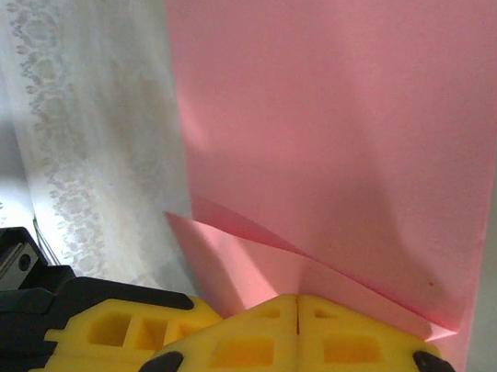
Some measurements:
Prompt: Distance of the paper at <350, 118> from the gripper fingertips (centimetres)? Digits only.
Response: 5

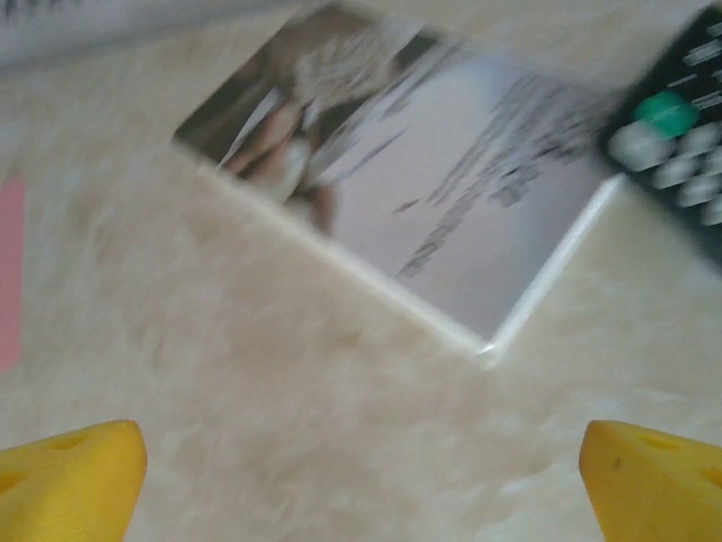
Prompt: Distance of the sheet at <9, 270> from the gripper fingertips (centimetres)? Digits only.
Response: 40

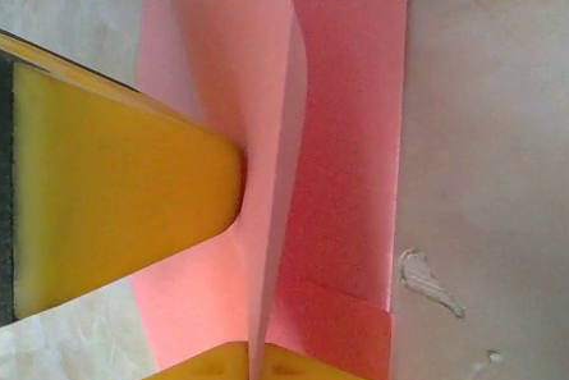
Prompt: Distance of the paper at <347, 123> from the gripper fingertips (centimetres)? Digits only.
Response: 5

